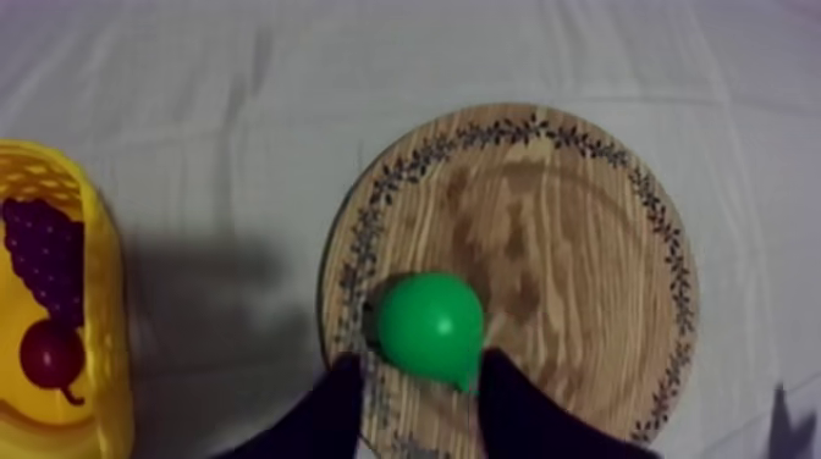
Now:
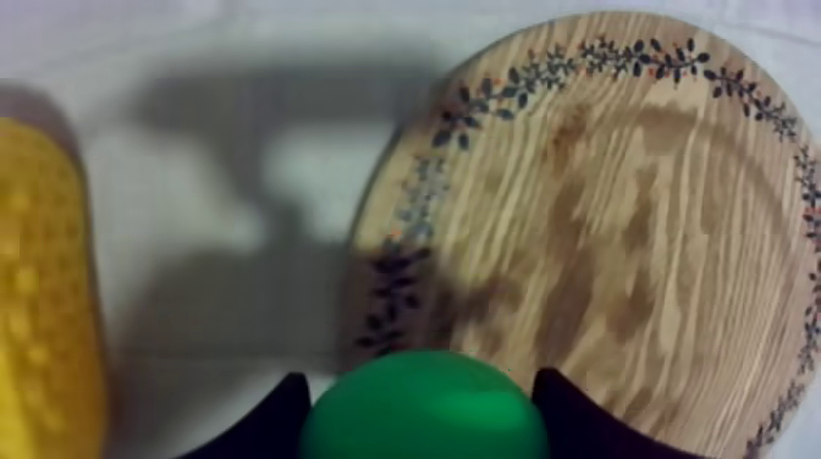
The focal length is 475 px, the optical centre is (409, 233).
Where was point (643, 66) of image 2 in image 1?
[501, 137]
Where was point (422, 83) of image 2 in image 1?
[358, 166]
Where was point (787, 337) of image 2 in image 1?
[660, 308]
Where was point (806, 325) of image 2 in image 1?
[674, 296]
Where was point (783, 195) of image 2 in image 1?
[626, 206]
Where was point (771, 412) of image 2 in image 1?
[666, 368]
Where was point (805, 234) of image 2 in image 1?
[652, 230]
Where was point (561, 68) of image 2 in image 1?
[445, 147]
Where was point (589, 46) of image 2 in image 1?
[462, 130]
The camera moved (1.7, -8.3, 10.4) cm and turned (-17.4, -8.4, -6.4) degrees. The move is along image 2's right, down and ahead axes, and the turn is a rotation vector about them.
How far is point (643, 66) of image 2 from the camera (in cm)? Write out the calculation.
Match in image 1: (501, 137)
Lens distortion: too large to triangulate
Depth ≈ 21.4 cm
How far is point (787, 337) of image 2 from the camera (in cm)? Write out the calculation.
Match in image 1: (660, 308)
Lens distortion: too large to triangulate
Depth ≈ 23.0 cm
